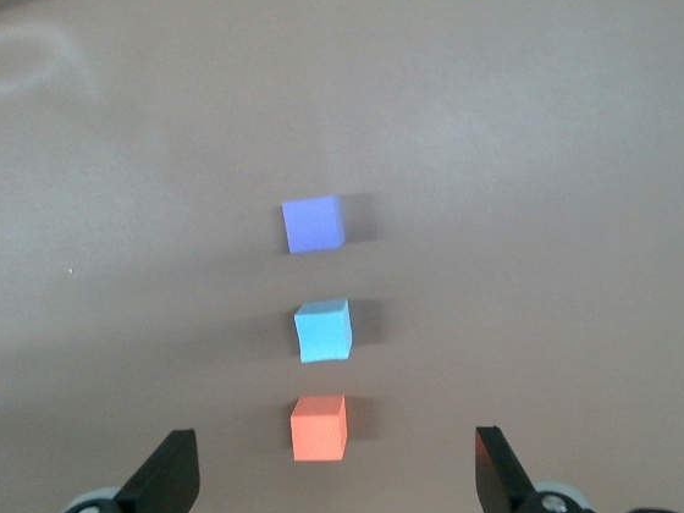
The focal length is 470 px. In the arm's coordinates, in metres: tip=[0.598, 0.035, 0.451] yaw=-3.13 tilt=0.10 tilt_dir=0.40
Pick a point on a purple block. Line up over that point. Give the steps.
Purple block: pixel (313, 225)
Spot straight below the gripper: (388, 255)
Gap right in the picture ≈ -0.083 m
Gap up in the picture ≈ 0.045 m
Picture right, in the arm's axes = (cos(yaw), sin(yaw)) = (cos(-3.13), sin(-3.13)) = (-1.000, -0.012)
Picture up, in the arm's axes = (-sin(yaw), cos(yaw)) = (0.012, -1.000)
Move = gap right × picture right + gap up × picture up = -0.083 × (-1.000, -0.012) + 0.045 × (0.012, -1.000) = (0.084, -0.044) m
Target = tip + move = (0.598, 0.035) + (0.084, -0.044) = (0.682, -0.009) m
Distance to move = √(0.084² + (-0.044)²) = 0.095 m
Lined up already (within 0.02 m)? 0.095 ≥ 0.02, so no
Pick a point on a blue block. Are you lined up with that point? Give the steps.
Blue block: pixel (323, 331)
Spot straight below the gripper: (388, 255)
Gap right in the picture ≈ -0.076 m
Gap up in the picture ≈ -0.083 m
Picture right, in the arm's axes = (cos(yaw), sin(yaw)) = (cos(-3.13), sin(-3.13)) = (-1.000, -0.012)
Picture up, in the arm's axes = (-sin(yaw), cos(yaw)) = (0.012, -1.000)
Move = gap right × picture right + gap up × picture up = -0.076 × (-1.000, -0.012) + (-0.083) × (0.012, -1.000) = (0.075, 0.084) m
Target = tip + move = (0.598, 0.035) + (0.075, 0.084) = (0.673, 0.119) m
Distance to move = √(0.075² + 0.084²) = 0.113 m
Lined up (within 0.02 m)? 0.113 ≥ 0.02, so no
